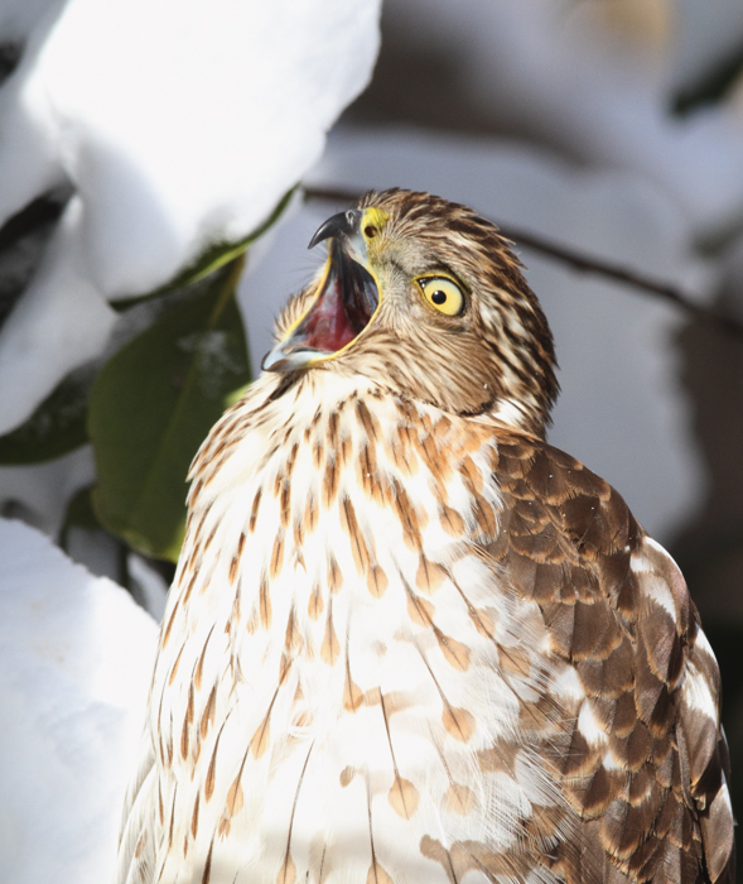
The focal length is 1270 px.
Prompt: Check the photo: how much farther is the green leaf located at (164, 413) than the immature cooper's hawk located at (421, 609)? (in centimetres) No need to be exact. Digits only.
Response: 8

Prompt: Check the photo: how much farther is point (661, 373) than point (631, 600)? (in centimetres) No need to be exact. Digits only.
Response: 21

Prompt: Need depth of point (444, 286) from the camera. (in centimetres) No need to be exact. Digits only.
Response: 30

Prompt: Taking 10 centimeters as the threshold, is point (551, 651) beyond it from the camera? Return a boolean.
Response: True

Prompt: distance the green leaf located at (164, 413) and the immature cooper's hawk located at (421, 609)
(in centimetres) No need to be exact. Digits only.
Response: 12

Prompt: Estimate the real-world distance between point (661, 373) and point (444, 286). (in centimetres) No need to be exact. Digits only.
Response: 22

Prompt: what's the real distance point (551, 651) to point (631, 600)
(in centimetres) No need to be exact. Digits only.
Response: 2

